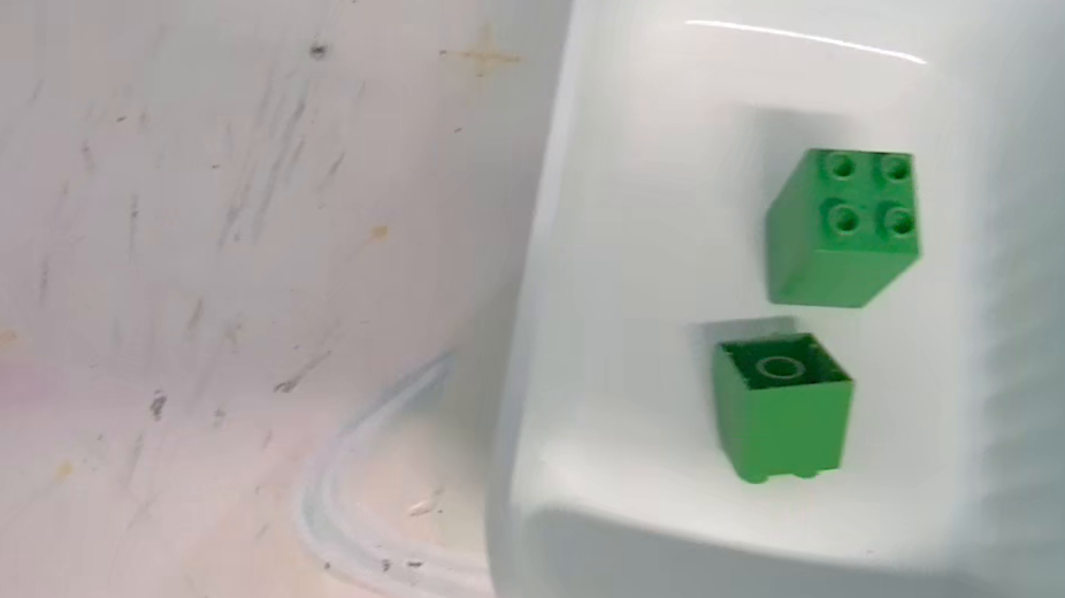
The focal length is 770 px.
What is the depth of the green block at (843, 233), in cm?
22.9
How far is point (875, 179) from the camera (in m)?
0.23
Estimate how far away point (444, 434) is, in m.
0.26
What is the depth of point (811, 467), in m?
0.23
